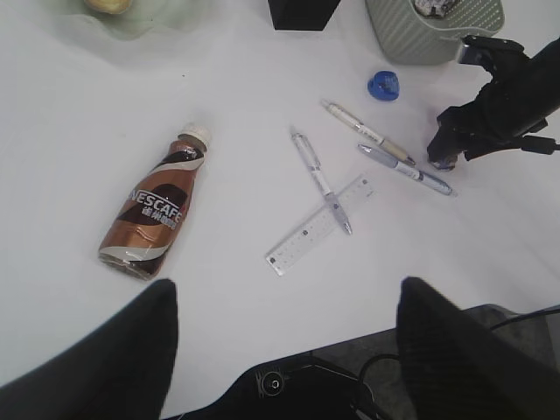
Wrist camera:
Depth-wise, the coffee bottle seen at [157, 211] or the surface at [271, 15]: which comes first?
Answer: That would be the coffee bottle seen at [157, 211].
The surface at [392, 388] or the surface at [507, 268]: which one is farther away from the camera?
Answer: It's the surface at [392, 388].
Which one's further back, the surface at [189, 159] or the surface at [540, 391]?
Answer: The surface at [189, 159] is more distant.
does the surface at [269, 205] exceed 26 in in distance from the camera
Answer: No
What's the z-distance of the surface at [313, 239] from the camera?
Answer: Around 19.5 in.
